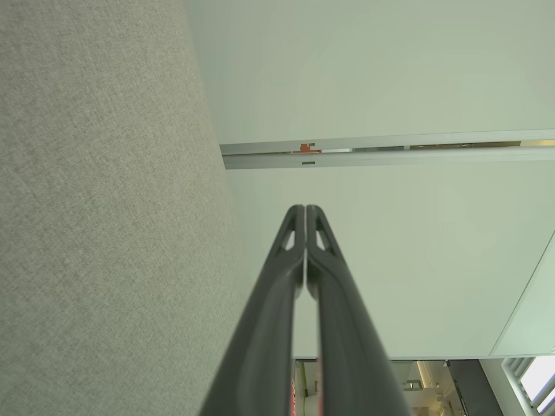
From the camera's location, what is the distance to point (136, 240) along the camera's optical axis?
22.7 cm

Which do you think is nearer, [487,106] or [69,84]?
[69,84]

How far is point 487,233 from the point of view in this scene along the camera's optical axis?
790 millimetres

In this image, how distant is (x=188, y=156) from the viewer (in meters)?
0.314

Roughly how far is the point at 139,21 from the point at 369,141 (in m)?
0.581

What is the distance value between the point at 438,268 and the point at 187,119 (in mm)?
901

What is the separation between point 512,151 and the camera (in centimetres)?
64.2

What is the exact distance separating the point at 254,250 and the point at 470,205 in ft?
2.176

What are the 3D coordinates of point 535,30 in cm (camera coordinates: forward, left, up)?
(50.6, -52.4, 36.1)

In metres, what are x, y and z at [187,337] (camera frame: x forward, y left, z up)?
(0.301, 0.092, -0.133)

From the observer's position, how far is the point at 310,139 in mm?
716

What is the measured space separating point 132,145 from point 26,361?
5.84 inches

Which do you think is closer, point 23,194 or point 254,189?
point 23,194

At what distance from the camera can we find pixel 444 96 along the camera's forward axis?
2.004 ft

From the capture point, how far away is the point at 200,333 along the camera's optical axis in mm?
329

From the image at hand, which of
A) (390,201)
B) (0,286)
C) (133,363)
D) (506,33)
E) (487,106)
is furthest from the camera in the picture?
(390,201)

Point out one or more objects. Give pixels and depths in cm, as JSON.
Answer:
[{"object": "table pale wall panels", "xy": [388, 69], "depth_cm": 60.0}, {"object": "pale grey rail", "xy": [417, 157], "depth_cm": 70.1}]

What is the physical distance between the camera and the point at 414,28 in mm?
547
